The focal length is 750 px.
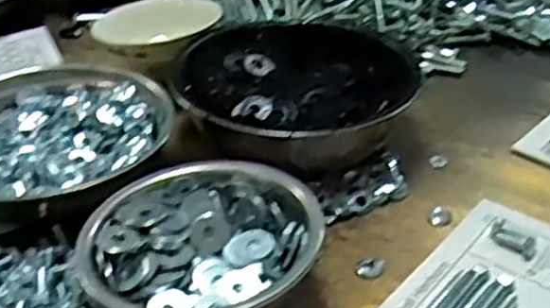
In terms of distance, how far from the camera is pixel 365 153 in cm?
70.8

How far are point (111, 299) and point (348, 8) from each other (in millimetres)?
520

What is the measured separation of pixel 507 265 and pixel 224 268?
230mm

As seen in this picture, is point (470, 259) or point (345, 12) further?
point (345, 12)

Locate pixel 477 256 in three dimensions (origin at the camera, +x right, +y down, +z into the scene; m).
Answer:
(0.168, 0.085, 0.612)

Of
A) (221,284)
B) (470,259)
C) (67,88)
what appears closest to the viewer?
(221,284)

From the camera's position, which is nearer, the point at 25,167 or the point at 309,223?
the point at 309,223

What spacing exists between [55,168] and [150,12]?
0.263 metres

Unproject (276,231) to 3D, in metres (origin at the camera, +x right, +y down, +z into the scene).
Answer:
(0.001, 0.060, 0.569)

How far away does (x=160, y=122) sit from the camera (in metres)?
0.711

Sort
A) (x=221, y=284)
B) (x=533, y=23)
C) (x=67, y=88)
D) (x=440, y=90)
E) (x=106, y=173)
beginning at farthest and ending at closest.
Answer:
(x=533, y=23) > (x=440, y=90) > (x=67, y=88) > (x=106, y=173) > (x=221, y=284)

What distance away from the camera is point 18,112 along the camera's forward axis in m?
0.745

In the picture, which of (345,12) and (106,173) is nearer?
(106,173)

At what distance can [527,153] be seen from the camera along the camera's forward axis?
0.737 metres

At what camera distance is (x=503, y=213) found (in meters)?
0.658

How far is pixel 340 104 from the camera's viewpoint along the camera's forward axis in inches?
32.05

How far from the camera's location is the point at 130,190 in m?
0.597

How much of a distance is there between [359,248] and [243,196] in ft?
0.371

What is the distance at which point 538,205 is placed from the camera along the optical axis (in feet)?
2.215

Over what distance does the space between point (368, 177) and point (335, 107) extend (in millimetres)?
141

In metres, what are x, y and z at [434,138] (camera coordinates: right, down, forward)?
(0.167, -0.016, 0.780)

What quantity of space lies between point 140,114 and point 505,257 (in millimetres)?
357

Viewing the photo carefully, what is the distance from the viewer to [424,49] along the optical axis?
913 mm
